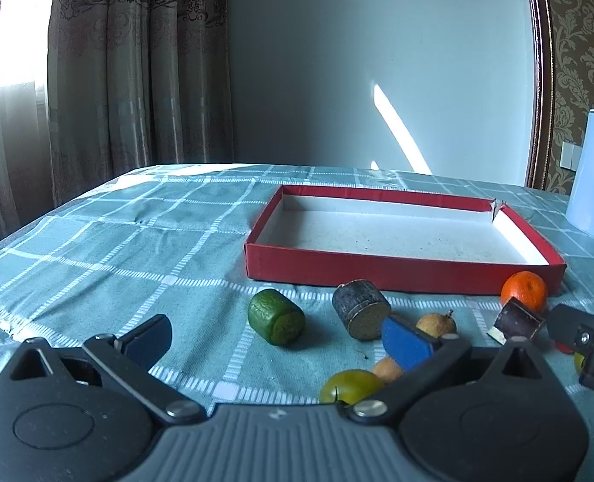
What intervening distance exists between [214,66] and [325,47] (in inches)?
18.78

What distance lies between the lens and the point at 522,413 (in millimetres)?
49

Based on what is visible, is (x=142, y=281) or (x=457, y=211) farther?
(x=457, y=211)

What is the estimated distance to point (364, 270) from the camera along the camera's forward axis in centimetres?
25.2

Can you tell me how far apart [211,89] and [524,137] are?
1.252 m

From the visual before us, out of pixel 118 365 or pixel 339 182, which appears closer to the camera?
pixel 118 365

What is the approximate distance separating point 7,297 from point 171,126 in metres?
0.905

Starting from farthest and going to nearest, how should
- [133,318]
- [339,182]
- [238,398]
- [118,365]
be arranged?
1. [339,182]
2. [133,318]
3. [238,398]
4. [118,365]

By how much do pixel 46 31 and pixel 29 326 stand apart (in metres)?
0.788

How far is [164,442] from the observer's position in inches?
1.85

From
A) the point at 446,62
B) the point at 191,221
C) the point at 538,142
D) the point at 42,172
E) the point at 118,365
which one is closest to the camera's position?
the point at 118,365

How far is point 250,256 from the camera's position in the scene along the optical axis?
0.263 meters

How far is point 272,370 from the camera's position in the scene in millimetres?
184

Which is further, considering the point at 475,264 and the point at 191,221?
the point at 191,221

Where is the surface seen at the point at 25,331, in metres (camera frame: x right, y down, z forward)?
(-0.214, 0.073, 0.178)

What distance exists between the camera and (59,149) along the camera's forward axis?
67.3cm

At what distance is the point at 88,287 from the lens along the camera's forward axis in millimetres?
246

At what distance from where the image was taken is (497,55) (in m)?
0.820

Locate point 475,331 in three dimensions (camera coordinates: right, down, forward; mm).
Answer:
(139, 70, 212)

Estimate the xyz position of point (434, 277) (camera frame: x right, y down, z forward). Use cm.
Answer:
(11.4, 3.0, 24.7)

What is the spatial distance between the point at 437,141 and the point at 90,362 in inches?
47.49

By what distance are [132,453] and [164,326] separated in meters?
0.083

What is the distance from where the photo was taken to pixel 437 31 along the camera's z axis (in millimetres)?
885
